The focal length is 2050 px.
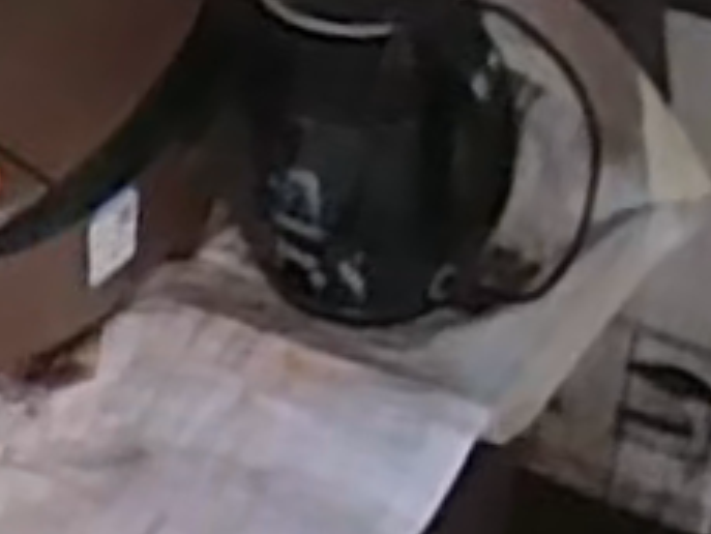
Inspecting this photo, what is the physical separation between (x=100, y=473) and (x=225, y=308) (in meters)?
0.164

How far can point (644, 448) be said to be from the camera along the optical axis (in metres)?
2.066

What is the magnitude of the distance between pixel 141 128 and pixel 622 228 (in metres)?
0.376

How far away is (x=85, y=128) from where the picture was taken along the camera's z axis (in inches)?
49.99

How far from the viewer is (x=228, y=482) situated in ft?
4.321

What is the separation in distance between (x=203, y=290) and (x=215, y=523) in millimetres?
208

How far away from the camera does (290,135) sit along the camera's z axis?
138.2 centimetres

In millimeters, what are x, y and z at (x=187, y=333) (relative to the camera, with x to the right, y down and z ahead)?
(-114, 45, 1387)

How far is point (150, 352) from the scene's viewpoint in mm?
1377

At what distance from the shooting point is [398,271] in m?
1.399

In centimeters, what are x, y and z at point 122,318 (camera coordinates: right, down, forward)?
(-15.8, 3.5, 139.0)

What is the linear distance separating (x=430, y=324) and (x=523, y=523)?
0.799 metres

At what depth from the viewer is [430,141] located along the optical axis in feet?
4.504

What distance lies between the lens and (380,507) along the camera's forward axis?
1.297 meters

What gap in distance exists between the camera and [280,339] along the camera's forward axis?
138.9 cm

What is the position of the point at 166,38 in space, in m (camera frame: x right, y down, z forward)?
(-0.123, -0.148, 1.333)

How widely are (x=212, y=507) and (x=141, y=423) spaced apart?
0.082m
